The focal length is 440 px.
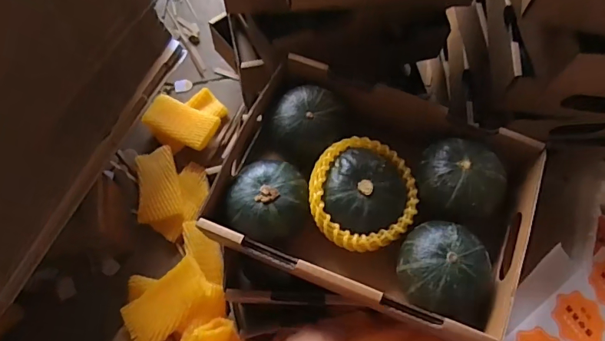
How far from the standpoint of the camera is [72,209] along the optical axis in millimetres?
561

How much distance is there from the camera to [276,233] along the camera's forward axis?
0.444m

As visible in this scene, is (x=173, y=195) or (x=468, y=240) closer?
(x=468, y=240)

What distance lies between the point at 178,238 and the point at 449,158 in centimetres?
41.8

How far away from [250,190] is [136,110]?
10.35 inches

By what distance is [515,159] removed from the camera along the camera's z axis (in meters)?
0.471

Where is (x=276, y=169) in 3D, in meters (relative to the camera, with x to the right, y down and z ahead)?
(-0.028, -0.001, 0.462)

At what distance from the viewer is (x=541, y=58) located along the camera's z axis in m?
0.467

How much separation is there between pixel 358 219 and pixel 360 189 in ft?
0.098

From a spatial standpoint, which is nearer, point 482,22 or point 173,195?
point 482,22

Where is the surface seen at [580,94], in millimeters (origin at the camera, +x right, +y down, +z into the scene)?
(315, -86, 502)

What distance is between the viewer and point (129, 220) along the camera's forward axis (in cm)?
68.9

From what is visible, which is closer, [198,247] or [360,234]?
[360,234]

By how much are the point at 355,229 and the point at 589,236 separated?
0.953 feet

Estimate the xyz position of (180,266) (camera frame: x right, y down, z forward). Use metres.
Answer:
(-0.157, 0.125, 0.573)

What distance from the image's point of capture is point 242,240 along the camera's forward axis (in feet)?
1.383

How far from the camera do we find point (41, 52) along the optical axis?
446 mm

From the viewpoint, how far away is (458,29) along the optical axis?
682mm

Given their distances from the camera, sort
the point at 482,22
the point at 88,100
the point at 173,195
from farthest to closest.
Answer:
the point at 173,195 > the point at 482,22 > the point at 88,100

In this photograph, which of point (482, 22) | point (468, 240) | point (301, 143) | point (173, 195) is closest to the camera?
point (468, 240)

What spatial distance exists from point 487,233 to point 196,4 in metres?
0.685

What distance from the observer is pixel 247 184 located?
1.492 ft

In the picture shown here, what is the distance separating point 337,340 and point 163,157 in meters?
0.404
